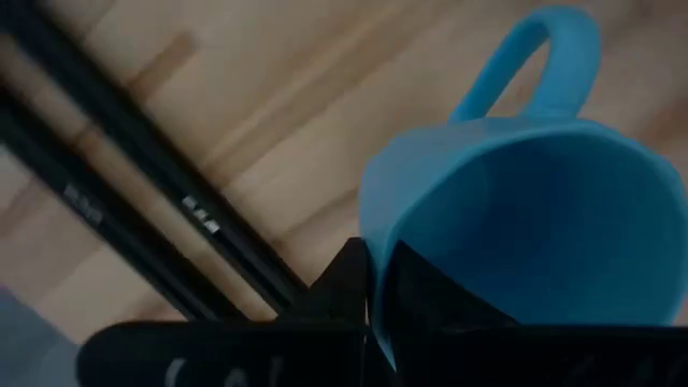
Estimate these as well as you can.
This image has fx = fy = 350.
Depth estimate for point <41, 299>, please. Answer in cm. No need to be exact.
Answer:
27 centimeters
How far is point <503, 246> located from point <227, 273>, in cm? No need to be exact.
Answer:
19 centimeters
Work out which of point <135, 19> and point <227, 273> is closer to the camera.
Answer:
point <135, 19>
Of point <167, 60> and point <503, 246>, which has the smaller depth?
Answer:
point <503, 246>
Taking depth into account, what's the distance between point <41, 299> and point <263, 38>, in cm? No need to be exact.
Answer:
26 centimeters
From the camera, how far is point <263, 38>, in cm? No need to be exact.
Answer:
20 centimeters
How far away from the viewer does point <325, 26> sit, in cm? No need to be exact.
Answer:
19 centimeters
